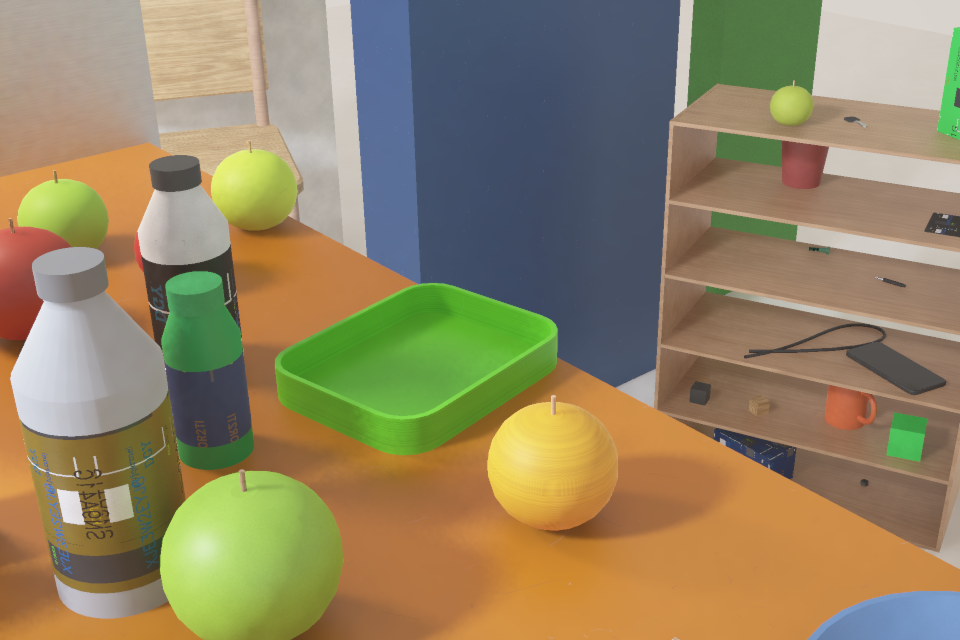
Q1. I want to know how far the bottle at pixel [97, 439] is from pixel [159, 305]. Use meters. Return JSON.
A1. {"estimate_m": 0.234}

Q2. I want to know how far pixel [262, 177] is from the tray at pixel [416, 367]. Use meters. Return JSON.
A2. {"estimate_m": 0.267}

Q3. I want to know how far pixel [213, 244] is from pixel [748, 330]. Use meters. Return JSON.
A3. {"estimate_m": 1.530}

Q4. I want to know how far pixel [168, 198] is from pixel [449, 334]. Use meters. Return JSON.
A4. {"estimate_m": 0.207}

